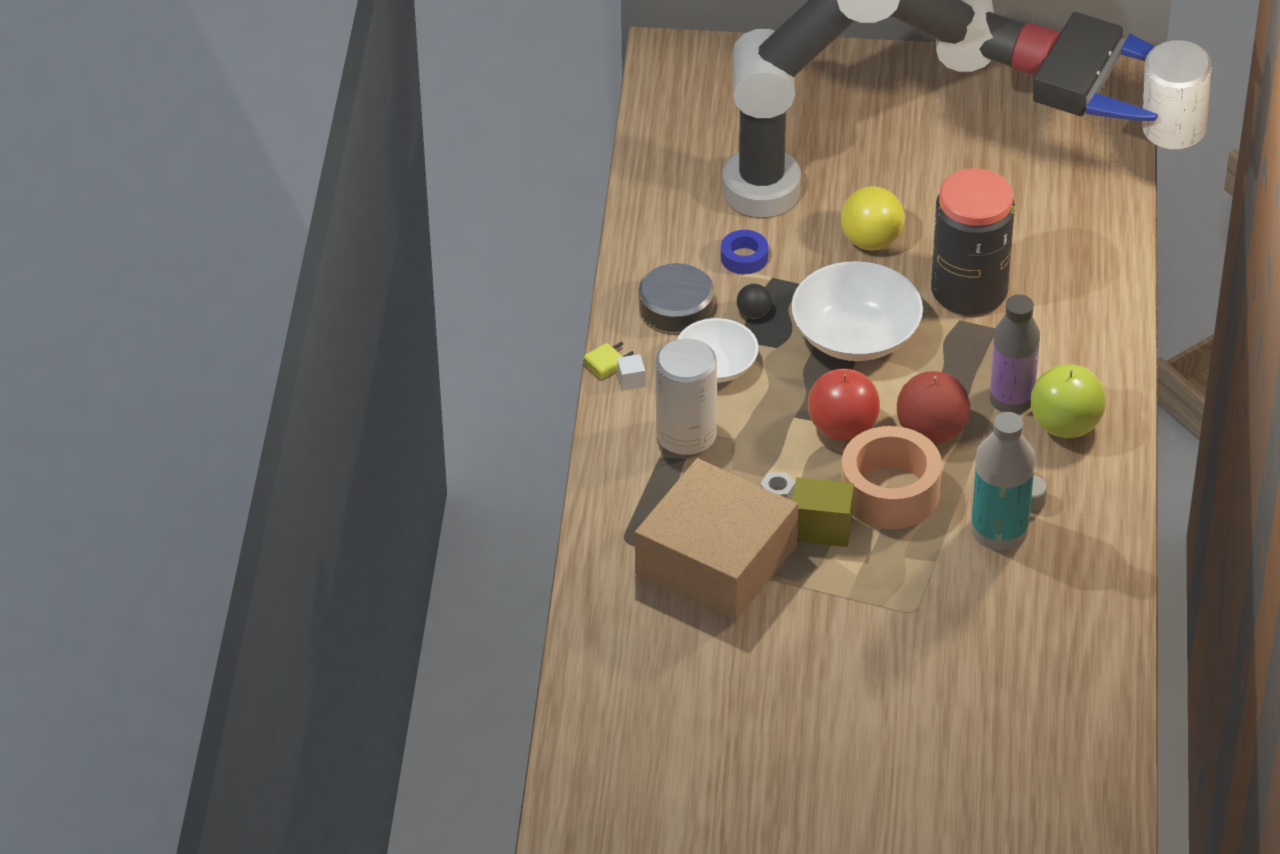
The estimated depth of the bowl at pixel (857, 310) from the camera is 4.43 m.
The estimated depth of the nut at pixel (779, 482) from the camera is 4.25 m.
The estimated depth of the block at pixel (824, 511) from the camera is 4.16 m.
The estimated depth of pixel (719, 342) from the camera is 4.40 m.
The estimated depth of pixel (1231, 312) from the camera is 4.84 m.
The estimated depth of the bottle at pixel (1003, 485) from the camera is 4.12 m.
